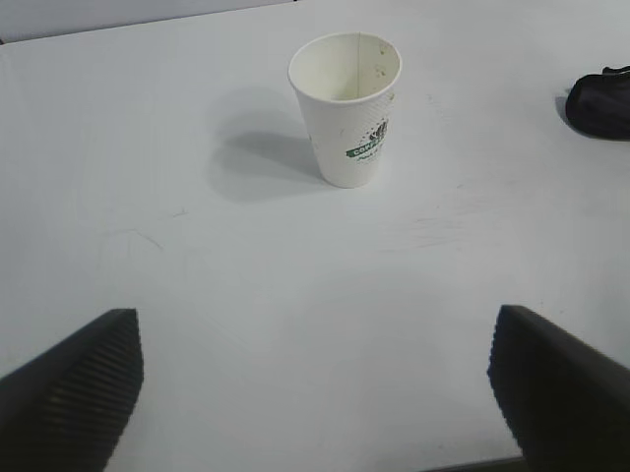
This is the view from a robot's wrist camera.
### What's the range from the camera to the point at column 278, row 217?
The depth is 46.5cm.

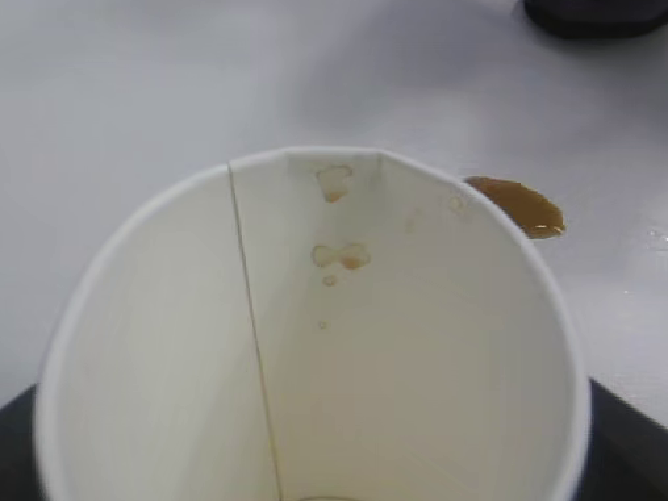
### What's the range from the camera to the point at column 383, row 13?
The depth is 30.3cm.

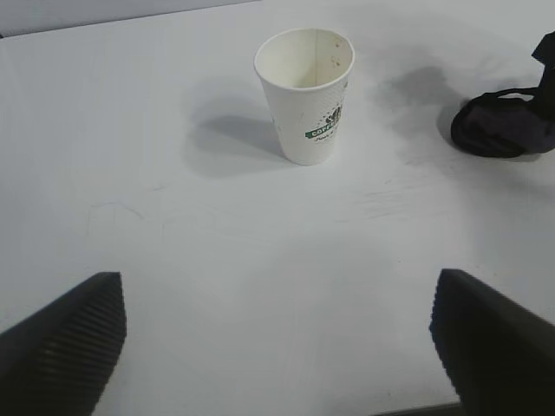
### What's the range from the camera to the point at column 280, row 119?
The depth is 42.2cm.

